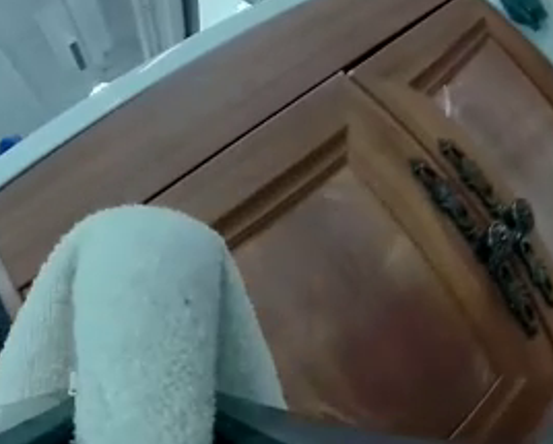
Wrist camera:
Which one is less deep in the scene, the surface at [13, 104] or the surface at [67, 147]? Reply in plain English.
The nearer to the camera, of the surface at [13, 104] and the surface at [67, 147], is the surface at [67, 147].
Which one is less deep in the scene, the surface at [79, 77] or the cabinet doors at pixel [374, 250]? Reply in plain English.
The nearer to the camera, of the surface at [79, 77] and the cabinet doors at pixel [374, 250], is the cabinet doors at pixel [374, 250].
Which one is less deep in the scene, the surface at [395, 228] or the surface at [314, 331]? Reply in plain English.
The nearer to the camera, of the surface at [395, 228] and the surface at [314, 331], is the surface at [314, 331].
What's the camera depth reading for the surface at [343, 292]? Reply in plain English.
The range from the camera to the surface at [343, 292] is 19.7 centimeters.
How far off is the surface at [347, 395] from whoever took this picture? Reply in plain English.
The surface at [347, 395] has a depth from the camera of 18.0 centimeters.
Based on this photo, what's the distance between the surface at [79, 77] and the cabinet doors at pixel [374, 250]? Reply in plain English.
distance from the surface at [79, 77] to the cabinet doors at pixel [374, 250] is roughly 715.9 centimeters
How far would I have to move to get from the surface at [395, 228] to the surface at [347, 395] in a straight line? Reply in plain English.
Going straight from the surface at [395, 228] to the surface at [347, 395] covers 10.5 centimeters.
